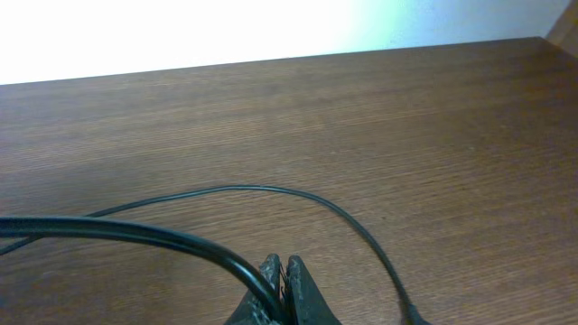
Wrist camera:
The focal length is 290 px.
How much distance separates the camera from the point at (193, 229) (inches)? Around 8.9 inches
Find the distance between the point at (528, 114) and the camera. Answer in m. Around 0.342 metres
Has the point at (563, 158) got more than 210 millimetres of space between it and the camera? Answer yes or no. Yes
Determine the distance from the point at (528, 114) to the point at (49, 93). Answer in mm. Around 555 millimetres
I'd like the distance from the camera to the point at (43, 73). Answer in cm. Around 34.0 centimetres
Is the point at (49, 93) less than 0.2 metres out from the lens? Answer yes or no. No
